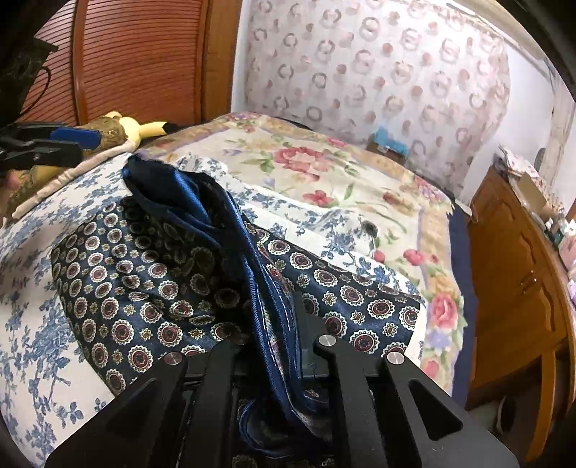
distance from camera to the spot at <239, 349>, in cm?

7.8 cm

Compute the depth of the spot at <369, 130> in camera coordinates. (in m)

1.548 m

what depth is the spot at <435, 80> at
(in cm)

101.6 cm

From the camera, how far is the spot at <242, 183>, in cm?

68.1 cm

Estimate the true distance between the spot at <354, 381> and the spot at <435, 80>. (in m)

1.900 m

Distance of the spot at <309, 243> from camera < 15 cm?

No

